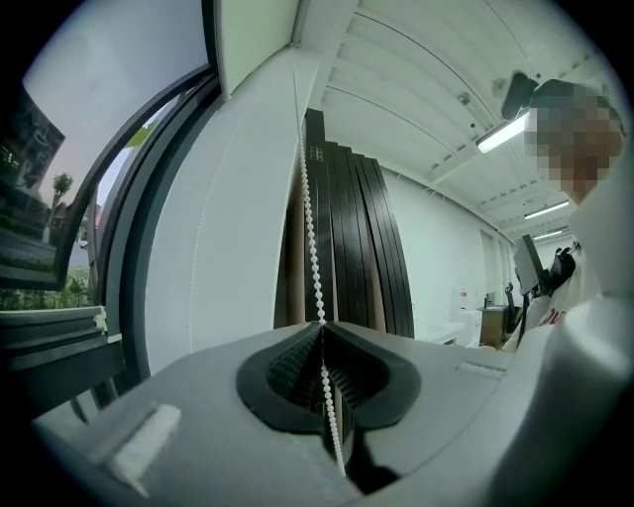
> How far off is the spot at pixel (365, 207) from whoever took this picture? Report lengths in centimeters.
about 52.2 cm
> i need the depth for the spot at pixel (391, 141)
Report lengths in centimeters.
about 148.4 cm
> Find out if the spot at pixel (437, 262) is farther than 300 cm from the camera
no
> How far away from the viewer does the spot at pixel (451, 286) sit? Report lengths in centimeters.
about 176.8 cm
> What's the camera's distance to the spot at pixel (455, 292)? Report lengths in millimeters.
about 1777 mm
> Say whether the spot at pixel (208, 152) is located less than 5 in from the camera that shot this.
no
